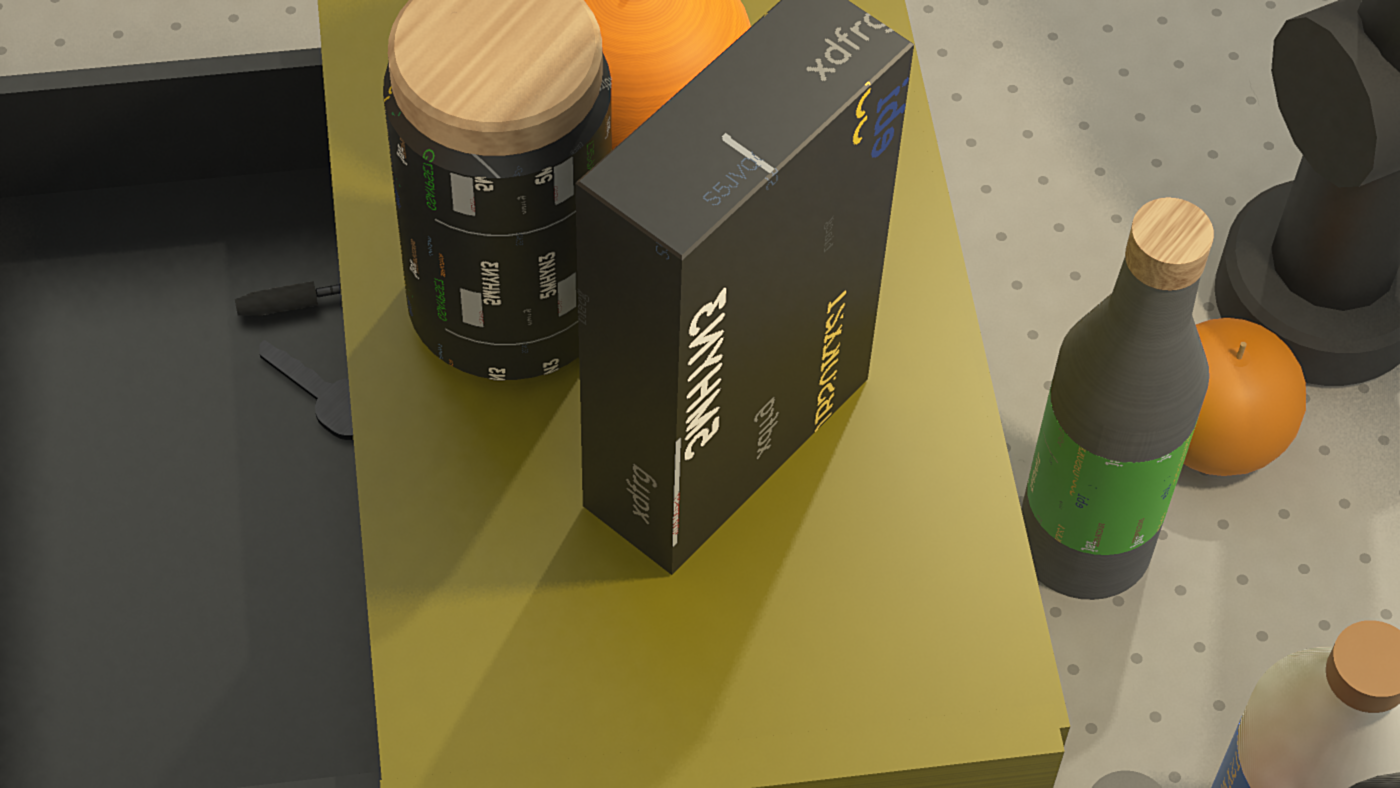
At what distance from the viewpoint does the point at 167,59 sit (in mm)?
1353

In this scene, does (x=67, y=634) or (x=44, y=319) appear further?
(x=44, y=319)

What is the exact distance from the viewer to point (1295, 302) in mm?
1250

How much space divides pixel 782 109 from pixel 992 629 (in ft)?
0.644

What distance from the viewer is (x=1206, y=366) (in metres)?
1.099

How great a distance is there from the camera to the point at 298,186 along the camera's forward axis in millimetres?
1054

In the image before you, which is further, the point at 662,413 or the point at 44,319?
the point at 44,319

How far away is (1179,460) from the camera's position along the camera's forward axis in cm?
112.8

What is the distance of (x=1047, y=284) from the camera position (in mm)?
1295

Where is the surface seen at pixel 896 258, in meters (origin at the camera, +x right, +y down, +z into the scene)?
(0.065, -0.045, 0.929)

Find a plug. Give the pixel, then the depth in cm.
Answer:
(283, 298), 101.6 cm

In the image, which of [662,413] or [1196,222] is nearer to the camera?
[662,413]

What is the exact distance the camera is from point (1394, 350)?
4.105ft

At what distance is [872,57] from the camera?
0.756 meters

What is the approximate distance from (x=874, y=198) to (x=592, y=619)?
15.8 cm

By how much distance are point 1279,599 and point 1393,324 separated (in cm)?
13.8

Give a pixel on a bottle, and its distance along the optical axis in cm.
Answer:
(1121, 413), 108.5 cm

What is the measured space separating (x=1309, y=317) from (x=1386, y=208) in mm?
79

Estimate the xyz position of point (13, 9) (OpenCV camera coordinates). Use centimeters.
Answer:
(-33.6, -18.8, 136.7)
